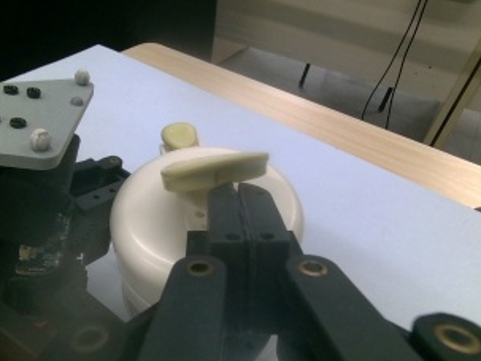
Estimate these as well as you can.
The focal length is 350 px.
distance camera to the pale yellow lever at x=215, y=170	10 centimetres.
